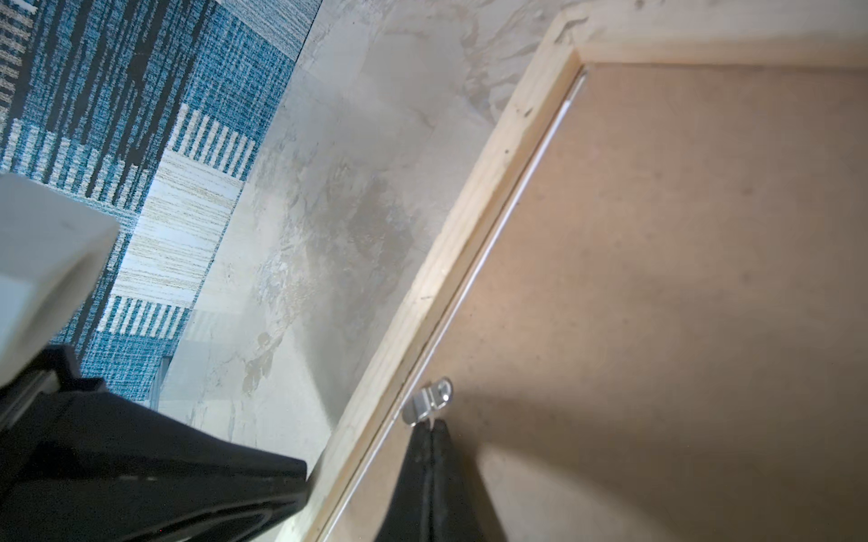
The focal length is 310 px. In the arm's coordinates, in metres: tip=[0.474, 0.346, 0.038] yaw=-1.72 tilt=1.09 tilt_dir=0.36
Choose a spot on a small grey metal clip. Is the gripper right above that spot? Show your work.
Small grey metal clip: pixel (432, 398)
Going straight down, the gripper lands at: (446, 439)
Offset right in the picture ≈ -0.006 m
Offset up in the picture ≈ 0.012 m
Picture right, in the arm's axes = (cos(yaw), sin(yaw)) = (cos(-1.72), sin(-1.72)) = (-0.149, -0.989)
Picture up, in the arm's axes = (-sin(yaw), cos(yaw)) = (0.989, -0.149)
Move = offset right * picture right + offset up * picture up = -0.006 * (-0.149, -0.989) + 0.012 * (0.989, -0.149) = (0.013, 0.004) m
New position = tip + move = (0.474, 0.346) + (0.013, 0.004) = (0.487, 0.350) m
Distance to move = sqrt(0.013^2 + 0.004^2) = 0.014 m
Lined up (within 0.02 m)? 0.014 < 0.02, so yes
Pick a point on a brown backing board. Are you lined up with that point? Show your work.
Brown backing board: pixel (652, 352)
Going straight down, the gripper lands at: (446, 439)
Offset right in the picture ≈ 0.063 m
Offset up in the picture ≈ 0.020 m
Picture right, in the arm's axes = (cos(yaw), sin(yaw)) = (cos(-1.72), sin(-1.72)) = (-0.149, -0.989)
Picture up, in the arm's axes = (-sin(yaw), cos(yaw)) = (0.989, -0.149)
Move = offset right * picture right + offset up * picture up = 0.063 * (-0.149, -0.989) + 0.020 * (0.989, -0.149) = (0.010, -0.065) m
New position = tip + move = (0.474, 0.346) + (0.010, -0.065) = (0.484, 0.281) m
Distance to move = sqrt(0.010^2 + (-0.065)^2) = 0.066 m
Lined up (within 0.02 m)? 0.066 >= 0.02, so no
